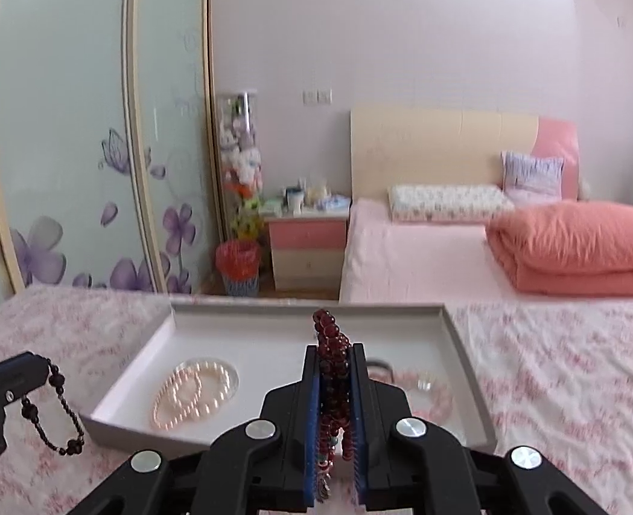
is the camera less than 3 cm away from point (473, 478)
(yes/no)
No.
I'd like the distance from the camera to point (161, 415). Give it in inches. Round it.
~11 in.
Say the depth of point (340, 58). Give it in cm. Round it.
~201 cm.
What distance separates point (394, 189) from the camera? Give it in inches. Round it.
~79 in.
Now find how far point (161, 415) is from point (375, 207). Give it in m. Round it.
~1.85 m.
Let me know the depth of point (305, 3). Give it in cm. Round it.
~190 cm.
